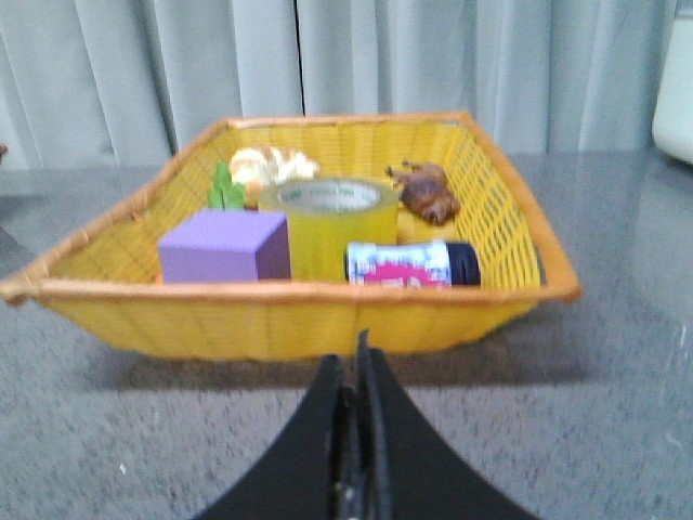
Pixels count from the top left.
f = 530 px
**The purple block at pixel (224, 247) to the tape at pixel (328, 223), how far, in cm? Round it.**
9 centimeters

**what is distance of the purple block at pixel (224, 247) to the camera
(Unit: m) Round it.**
0.30 meters

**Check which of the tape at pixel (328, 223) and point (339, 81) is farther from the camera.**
point (339, 81)

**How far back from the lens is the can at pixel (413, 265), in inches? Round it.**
12 inches

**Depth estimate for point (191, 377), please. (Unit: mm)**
308 millimeters

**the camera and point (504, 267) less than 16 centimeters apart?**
no

